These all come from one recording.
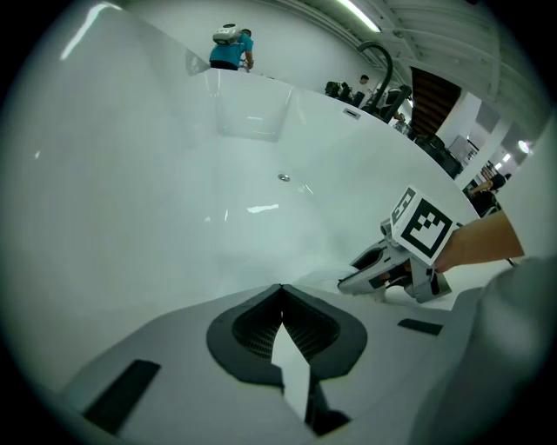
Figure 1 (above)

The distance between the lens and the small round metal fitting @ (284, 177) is 66.6 cm.
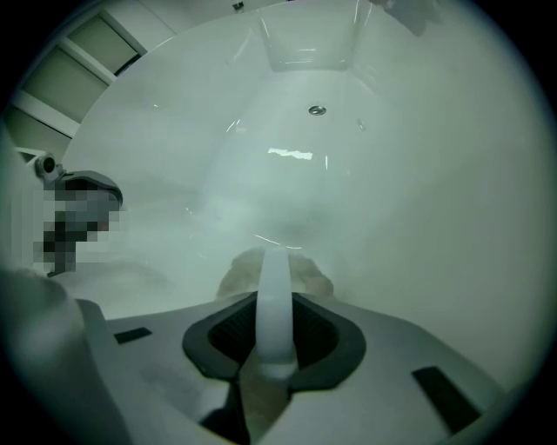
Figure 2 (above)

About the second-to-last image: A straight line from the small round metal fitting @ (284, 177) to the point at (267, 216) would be 28.3 cm long.
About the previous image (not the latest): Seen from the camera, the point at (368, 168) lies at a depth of 42.0 cm.
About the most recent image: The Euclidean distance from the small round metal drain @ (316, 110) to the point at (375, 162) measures 30.0 cm.
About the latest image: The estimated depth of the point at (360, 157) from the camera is 31.6 cm.
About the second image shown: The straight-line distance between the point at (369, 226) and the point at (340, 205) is 9.0 cm.
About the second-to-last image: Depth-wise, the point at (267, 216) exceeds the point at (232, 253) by 12.4 cm.
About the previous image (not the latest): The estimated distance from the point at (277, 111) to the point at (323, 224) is 89.2 cm.
